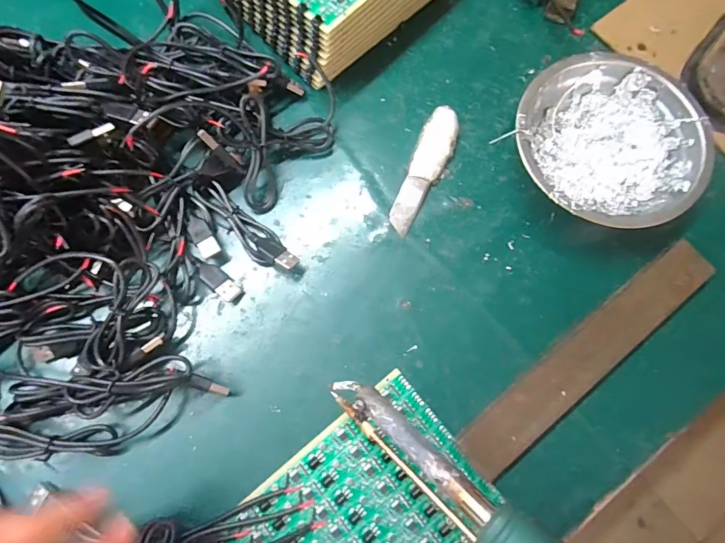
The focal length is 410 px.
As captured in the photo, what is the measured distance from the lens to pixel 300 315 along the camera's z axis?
11.37 inches

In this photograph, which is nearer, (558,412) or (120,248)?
(558,412)

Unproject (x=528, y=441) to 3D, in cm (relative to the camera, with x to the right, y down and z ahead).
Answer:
(10.1, 10.4, 25.0)

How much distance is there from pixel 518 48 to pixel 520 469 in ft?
1.037

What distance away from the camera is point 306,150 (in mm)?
311

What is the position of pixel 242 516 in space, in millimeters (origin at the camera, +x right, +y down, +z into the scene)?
(-73, 150, 254)

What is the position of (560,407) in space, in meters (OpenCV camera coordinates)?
(0.123, 0.085, 0.255)

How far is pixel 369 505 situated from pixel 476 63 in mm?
333

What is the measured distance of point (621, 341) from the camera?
262mm

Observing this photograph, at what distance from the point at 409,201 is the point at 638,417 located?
0.689ft

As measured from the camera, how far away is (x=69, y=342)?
275 mm

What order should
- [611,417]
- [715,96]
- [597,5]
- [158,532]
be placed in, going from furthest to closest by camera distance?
[597,5]
[715,96]
[611,417]
[158,532]

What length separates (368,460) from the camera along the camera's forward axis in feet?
0.864

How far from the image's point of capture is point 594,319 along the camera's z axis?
26.8 cm

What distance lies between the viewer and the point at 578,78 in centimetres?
29.4

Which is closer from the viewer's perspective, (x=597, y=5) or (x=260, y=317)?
(x=260, y=317)

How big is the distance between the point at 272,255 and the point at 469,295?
13.7 cm

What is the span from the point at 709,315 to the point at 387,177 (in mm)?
238

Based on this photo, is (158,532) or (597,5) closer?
(158,532)

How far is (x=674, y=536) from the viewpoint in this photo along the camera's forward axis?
2.601ft

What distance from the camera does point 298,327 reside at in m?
0.288

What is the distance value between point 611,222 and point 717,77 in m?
0.161

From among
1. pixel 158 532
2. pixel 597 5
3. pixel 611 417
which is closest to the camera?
pixel 158 532
